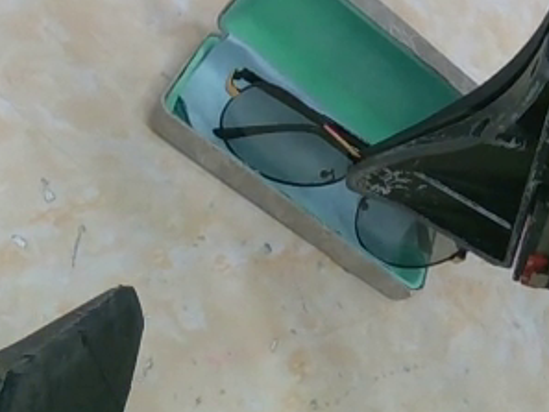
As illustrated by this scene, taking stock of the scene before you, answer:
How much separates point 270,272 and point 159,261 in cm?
5.5

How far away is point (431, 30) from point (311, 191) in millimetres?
211

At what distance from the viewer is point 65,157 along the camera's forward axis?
0.31 m

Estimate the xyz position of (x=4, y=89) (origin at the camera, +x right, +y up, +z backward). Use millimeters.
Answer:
(-111, 48, -310)

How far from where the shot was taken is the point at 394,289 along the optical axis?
1.199 feet

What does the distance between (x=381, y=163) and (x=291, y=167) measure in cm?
6.0

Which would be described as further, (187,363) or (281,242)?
(281,242)

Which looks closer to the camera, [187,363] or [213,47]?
[187,363]

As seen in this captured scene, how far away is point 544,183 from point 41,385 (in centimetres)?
19.4

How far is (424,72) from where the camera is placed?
340 millimetres

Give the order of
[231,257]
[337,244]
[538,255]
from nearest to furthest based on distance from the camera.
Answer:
[538,255], [231,257], [337,244]

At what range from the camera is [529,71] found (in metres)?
0.24

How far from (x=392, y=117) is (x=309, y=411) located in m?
0.15

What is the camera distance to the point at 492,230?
28.6 cm

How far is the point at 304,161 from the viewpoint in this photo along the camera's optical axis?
34.3cm

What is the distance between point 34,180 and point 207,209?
0.08m

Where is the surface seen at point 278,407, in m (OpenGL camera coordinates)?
(0.002, -0.087, -0.311)

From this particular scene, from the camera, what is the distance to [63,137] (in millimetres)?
315

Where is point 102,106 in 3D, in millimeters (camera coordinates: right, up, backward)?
(-76, 44, -332)

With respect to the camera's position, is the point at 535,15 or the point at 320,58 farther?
the point at 535,15

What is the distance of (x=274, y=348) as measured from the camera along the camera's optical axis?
32.4cm

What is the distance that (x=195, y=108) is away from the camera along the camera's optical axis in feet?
1.13

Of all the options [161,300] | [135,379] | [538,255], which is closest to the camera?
[538,255]
